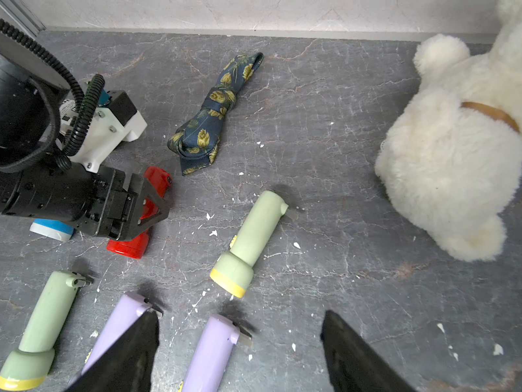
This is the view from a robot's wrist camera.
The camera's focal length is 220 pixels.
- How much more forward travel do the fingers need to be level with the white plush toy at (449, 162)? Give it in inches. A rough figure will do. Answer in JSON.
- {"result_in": 5}
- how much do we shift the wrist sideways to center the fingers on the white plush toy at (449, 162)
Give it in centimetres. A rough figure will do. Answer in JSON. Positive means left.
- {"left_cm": -17}
